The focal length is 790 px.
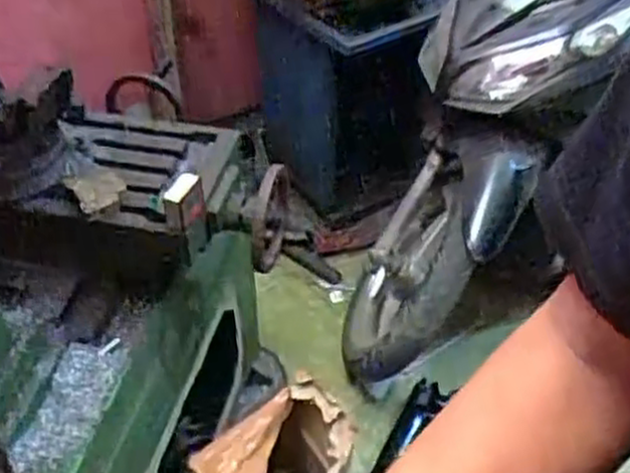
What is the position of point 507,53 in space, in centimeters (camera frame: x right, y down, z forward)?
(32.2, -30.5, 133.6)

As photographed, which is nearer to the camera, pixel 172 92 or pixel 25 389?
pixel 25 389

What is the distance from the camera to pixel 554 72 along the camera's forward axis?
4.341 feet

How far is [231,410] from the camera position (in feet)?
4.933

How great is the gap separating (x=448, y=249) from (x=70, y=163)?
0.662 meters

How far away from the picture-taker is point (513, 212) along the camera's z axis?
1.399 meters

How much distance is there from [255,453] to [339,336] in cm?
68.3

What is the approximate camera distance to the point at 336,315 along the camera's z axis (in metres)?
1.733

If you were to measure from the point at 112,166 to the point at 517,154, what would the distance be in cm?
68.8

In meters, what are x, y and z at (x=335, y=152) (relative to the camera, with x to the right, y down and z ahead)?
(0.045, -0.190, 1.798)

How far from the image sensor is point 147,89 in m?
1.432

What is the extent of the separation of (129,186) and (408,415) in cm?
79.6

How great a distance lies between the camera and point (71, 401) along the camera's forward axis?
1000mm

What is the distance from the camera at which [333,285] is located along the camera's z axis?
187.8 cm

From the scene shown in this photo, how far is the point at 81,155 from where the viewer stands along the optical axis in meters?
1.103

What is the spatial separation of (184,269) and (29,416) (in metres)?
0.283

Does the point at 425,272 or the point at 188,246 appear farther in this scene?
the point at 425,272

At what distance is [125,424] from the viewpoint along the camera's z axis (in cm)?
108.9

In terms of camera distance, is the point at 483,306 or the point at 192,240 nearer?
the point at 192,240

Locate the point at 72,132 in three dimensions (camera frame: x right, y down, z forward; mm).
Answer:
(-344, -148, 1121)

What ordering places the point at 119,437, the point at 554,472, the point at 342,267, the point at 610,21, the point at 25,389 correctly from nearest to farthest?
the point at 554,472 < the point at 25,389 < the point at 119,437 < the point at 610,21 < the point at 342,267

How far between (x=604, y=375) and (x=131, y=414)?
2.605 feet

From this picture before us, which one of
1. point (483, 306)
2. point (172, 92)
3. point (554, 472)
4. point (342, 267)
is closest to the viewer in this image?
point (554, 472)
